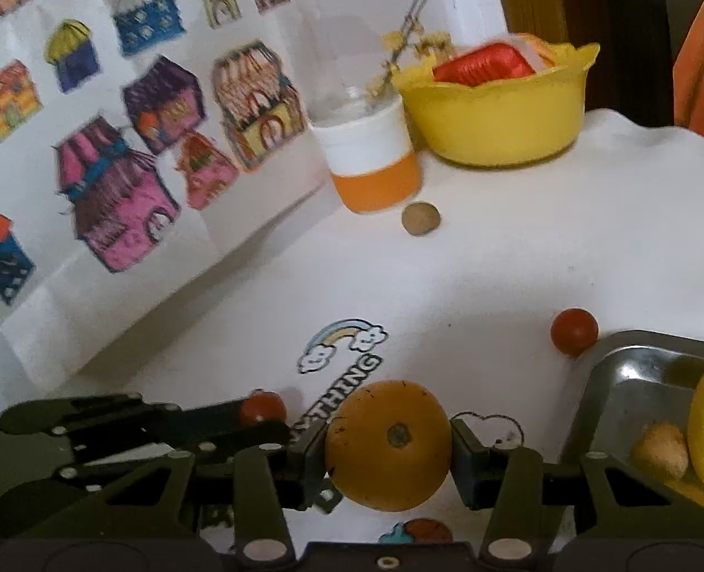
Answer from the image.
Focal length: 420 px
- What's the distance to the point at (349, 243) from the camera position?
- 350 millimeters.
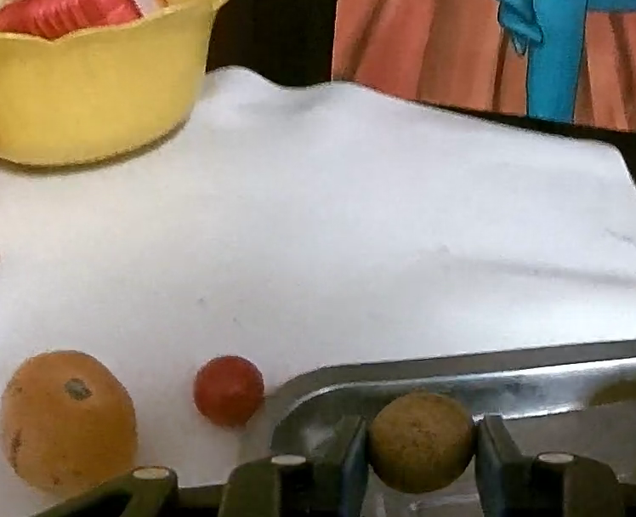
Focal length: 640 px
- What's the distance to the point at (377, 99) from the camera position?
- 498 millimeters.
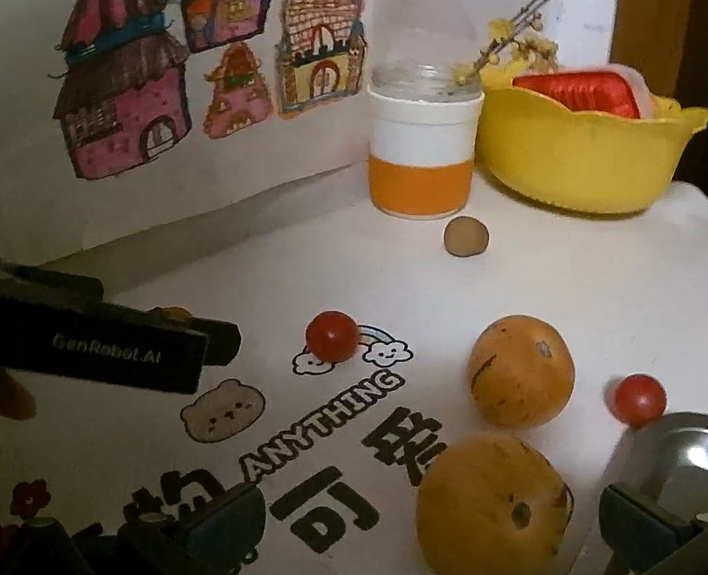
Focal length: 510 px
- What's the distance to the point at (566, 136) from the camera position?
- 330 millimeters.
